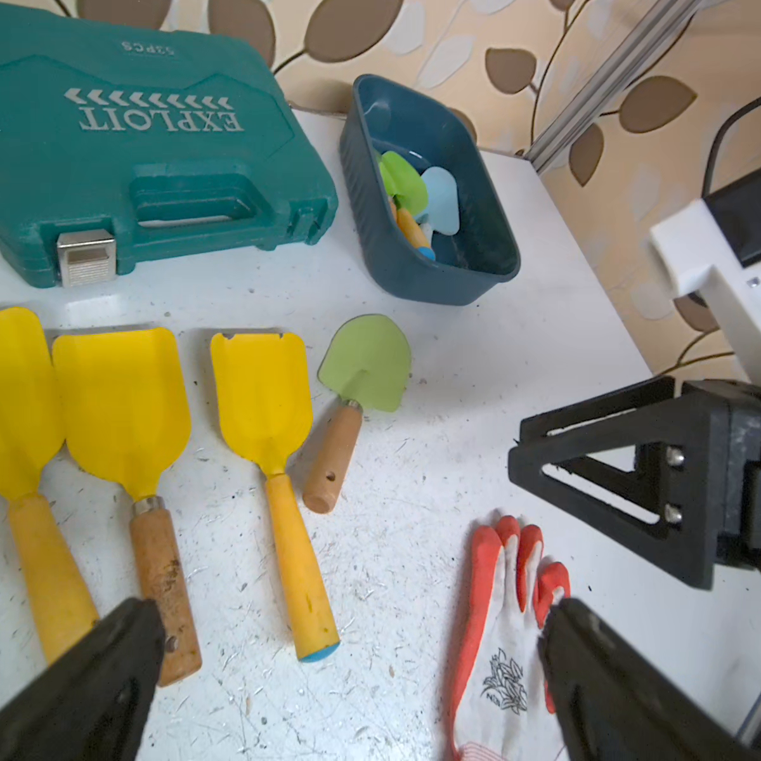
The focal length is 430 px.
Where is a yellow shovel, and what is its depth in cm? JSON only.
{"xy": [116, 371], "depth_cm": 26.4}
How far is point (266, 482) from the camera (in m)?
0.292
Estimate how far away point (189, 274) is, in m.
0.333
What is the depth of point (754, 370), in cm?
16.8
